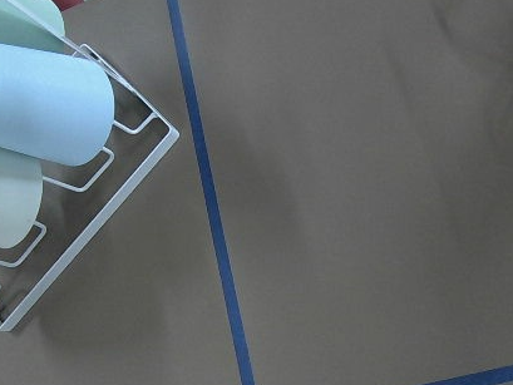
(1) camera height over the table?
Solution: 40.7 cm
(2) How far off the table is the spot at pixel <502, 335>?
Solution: 0.0 cm
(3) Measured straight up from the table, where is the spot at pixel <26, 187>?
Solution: 9.8 cm
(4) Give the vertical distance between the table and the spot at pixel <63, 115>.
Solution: 11.4 cm
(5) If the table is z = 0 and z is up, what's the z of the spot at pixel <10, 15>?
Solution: 13.0 cm
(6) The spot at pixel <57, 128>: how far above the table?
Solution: 11.3 cm
